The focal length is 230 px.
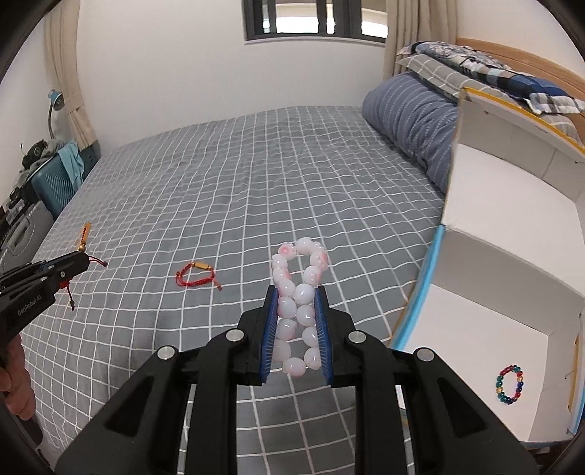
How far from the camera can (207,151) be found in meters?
0.78

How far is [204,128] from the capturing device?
902mm

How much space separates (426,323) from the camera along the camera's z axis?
27.2 cm

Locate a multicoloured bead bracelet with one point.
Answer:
[509,384]

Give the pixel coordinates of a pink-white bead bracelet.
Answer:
[298, 303]

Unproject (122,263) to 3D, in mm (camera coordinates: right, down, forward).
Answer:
(-390, 56, 383)

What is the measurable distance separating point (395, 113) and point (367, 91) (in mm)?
445

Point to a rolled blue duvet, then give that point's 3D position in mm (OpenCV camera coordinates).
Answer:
(410, 117), at (352, -380, 574)

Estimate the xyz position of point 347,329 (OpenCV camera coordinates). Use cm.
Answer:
(1.9, 3.6, 8.2)

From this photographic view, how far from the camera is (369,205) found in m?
0.49

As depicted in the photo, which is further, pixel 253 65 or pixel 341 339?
pixel 253 65

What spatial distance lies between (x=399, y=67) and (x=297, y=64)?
0.48 meters

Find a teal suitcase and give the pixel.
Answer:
(55,186)

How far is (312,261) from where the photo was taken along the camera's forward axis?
137 mm

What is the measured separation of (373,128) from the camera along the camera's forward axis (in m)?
0.85

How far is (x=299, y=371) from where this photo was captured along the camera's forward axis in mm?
105

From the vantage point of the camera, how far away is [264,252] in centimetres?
39.6

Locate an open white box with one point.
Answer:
[486, 322]

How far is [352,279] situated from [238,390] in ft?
0.76

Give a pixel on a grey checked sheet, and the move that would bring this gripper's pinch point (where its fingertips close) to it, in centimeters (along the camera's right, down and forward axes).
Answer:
(238, 183), offset (-16.9, -18.9, 47.0)

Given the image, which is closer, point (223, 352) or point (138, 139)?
point (223, 352)

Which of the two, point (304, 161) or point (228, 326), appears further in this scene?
point (304, 161)

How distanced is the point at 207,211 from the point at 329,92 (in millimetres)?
867
